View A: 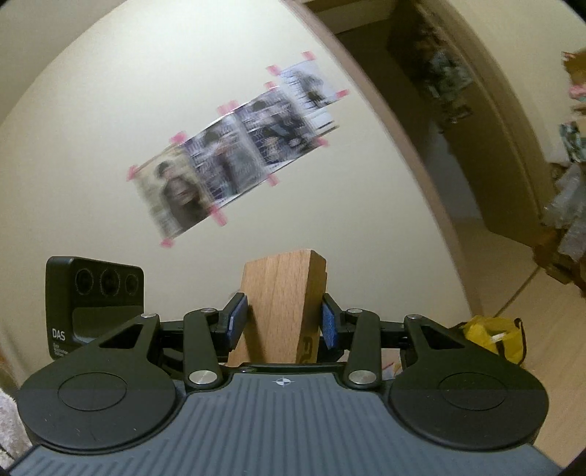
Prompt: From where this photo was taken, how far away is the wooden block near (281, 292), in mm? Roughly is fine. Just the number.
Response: 122

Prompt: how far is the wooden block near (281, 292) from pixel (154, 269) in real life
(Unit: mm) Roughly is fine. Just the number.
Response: 796

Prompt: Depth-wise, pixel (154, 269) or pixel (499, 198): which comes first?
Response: pixel (154, 269)

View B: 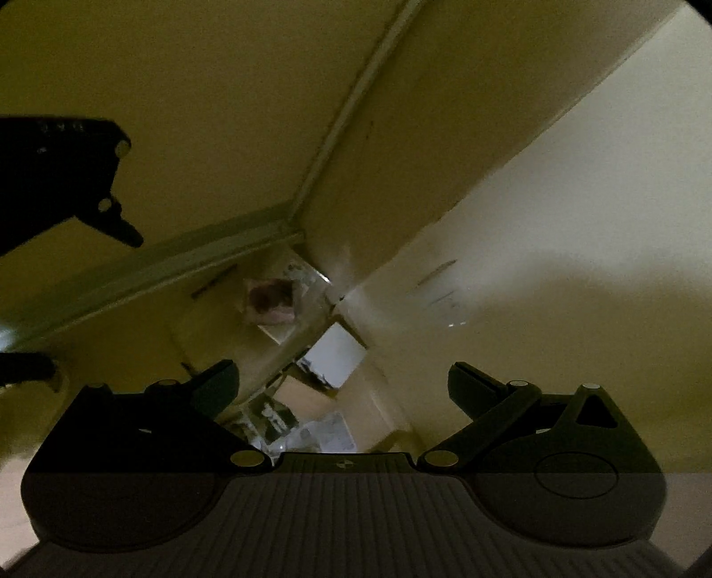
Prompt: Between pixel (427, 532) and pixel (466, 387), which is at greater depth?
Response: pixel (466, 387)

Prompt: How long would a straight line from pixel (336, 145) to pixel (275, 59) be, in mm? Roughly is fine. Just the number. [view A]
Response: 407

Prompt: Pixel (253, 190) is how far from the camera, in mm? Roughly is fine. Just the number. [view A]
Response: 825

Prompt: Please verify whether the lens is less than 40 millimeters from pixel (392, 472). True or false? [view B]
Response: false

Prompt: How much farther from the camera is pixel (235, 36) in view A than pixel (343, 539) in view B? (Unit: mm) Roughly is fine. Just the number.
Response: 791

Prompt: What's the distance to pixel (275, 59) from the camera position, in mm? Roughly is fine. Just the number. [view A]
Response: 845

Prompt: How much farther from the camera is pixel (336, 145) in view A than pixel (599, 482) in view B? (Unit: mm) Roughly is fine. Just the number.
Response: 820

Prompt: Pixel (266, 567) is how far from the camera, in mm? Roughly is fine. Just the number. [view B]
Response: 32

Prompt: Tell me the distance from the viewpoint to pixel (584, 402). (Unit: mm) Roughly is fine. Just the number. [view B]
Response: 67

